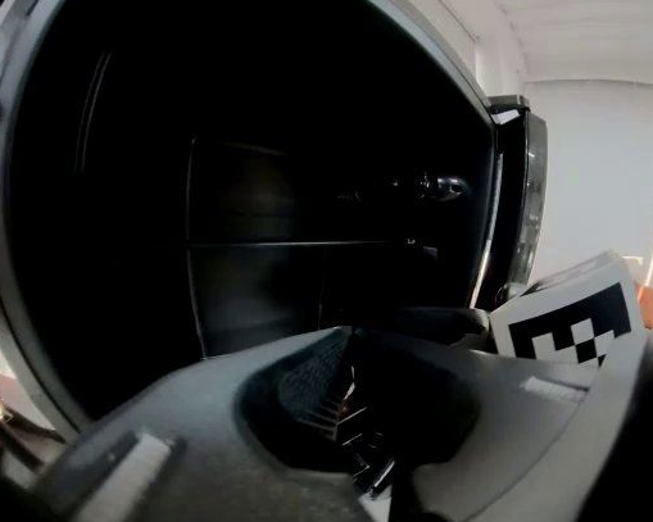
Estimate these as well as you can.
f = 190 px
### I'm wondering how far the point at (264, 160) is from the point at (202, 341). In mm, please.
379 mm

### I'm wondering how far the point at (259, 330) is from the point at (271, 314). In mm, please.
45 mm

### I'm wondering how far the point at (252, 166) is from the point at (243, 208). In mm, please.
78 mm

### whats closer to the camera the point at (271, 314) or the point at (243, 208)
the point at (243, 208)

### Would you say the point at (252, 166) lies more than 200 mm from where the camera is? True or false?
true

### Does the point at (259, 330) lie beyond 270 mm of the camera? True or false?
true

